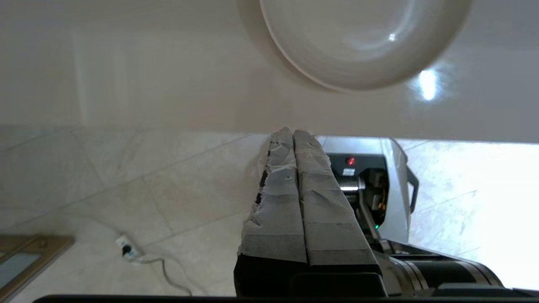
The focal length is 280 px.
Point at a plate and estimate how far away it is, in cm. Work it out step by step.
Pixel: (362, 42)
Endpoints: (276, 45), (448, 45)
Apparent span = 448 - 276 = 172 px
Real span ≈ 16.4 cm
Distance from the camera = focal length · real span / apparent span = 280 · 16.4 / 172 = 26.7 cm
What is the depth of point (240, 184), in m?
1.299
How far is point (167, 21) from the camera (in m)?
0.266
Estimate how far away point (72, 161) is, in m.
1.245
